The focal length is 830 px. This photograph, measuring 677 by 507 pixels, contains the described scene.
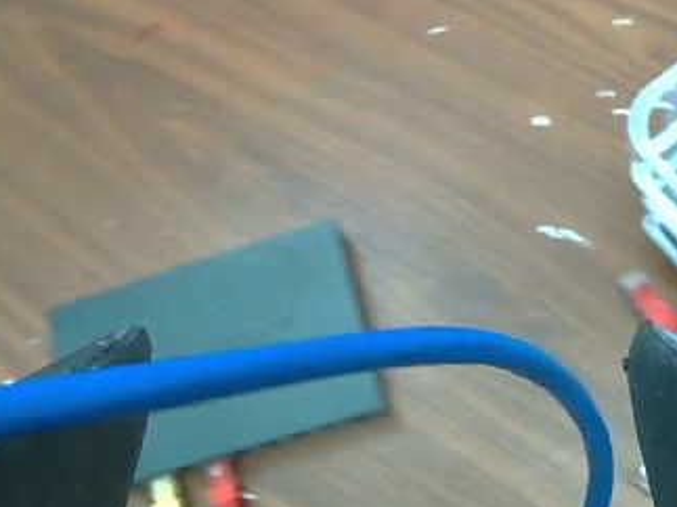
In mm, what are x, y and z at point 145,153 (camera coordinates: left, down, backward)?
(111, -58, -486)

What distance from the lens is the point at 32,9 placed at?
0.54 metres

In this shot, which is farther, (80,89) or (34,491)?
(80,89)

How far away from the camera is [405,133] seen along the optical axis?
453mm

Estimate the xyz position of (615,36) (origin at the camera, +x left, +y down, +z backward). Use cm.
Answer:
(-15.3, -12.0, -44.3)

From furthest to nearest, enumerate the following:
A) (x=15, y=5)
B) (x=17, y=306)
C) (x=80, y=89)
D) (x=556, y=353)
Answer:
(x=15, y=5), (x=80, y=89), (x=17, y=306), (x=556, y=353)

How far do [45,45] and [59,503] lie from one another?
472 mm

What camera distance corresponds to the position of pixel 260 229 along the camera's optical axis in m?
0.45

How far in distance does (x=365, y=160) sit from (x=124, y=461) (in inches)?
13.01

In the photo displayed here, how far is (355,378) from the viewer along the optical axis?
392 millimetres

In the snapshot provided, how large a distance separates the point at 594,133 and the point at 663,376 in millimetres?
323

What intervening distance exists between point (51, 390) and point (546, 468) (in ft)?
1.05

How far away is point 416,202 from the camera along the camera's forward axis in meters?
0.44

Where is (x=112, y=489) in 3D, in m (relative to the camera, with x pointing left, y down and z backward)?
(0.035, 0.037, -0.132)

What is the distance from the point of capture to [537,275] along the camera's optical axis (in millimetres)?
412

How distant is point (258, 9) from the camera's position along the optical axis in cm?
50.1

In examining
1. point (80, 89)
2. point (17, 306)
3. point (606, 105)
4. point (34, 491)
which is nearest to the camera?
point (34, 491)

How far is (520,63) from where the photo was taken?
0.45m

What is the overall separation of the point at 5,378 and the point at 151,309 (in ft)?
0.33

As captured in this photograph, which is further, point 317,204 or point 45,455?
point 317,204

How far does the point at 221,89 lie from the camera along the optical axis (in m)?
0.49

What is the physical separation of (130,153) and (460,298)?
0.695 feet

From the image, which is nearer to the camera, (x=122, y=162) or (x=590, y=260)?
(x=590, y=260)
